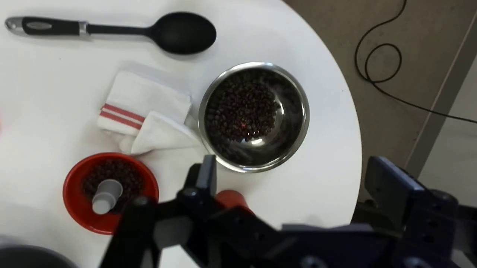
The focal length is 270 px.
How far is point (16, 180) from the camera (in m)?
0.509
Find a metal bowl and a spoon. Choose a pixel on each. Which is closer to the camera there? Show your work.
Metal bowl: at (261, 153), depth ≈ 52.8 cm
Spoon: at (183, 32), depth ≈ 45.0 cm
Comparison: 45.0 < 52.8
Closer: spoon
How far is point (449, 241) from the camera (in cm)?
8.4
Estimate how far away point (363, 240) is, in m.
0.092
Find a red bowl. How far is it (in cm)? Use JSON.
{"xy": [100, 223], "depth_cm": 52.0}
